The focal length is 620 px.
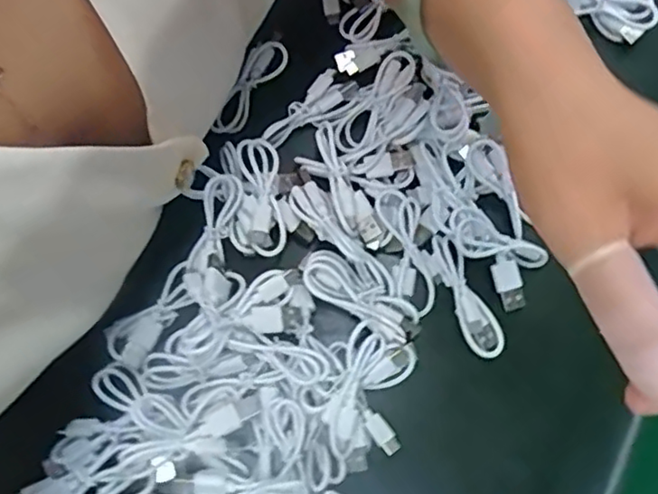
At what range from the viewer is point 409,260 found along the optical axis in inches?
14.37

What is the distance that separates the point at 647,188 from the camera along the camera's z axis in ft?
0.592

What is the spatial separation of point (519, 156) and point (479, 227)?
0.482 feet

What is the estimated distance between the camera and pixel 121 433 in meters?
0.343

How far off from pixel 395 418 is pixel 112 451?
0.158 m

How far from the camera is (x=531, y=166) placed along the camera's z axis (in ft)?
0.671

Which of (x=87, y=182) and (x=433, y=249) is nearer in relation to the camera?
(x=87, y=182)

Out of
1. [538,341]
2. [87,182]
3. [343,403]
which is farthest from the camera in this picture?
[538,341]

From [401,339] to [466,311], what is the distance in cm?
4.3

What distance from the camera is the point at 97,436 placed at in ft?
1.142

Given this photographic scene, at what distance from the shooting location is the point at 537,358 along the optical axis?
0.355 m

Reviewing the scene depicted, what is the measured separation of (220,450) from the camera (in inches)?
12.91

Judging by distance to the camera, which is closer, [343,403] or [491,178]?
[343,403]

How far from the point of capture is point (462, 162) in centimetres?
37.5

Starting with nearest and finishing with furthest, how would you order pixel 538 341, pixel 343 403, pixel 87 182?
pixel 87 182 → pixel 343 403 → pixel 538 341

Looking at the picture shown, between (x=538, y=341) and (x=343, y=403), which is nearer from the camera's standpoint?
(x=343, y=403)

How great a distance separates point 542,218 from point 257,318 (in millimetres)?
183

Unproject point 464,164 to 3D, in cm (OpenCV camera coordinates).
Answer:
(8.2, -5.0, 37.5)

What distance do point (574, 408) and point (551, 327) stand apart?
46 mm

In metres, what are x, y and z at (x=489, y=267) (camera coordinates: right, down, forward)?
(0.094, 0.012, 0.362)

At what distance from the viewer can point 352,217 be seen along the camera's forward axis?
361 millimetres

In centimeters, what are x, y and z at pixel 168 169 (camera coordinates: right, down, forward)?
(-7.9, -3.8, 30.7)

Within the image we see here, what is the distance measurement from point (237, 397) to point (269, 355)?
0.102 feet
